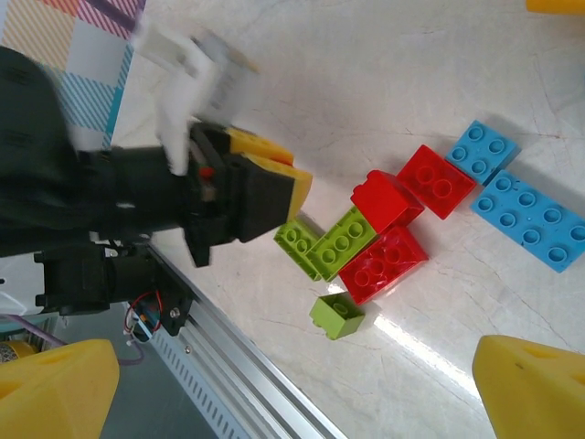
Would nudging the blue brick @ x=539, y=224 rightward in the camera's view give it more room from the red block @ x=435, y=182? -> yes
From the camera's angle, does the lime green brick @ x=352, y=233 head right if it's pushed at the blue brick @ x=539, y=224? -> yes
Rotate the picture 90 degrees anticlockwise: which edge, top or bottom, is the red block @ x=435, y=182 now closer to? -> top
Suppose the lime green brick @ x=352, y=233 is slid to the left in the camera's view while the gripper stays still. Relative to the gripper, is the lime green brick @ x=352, y=233 moving away from it or toward it? -> toward it
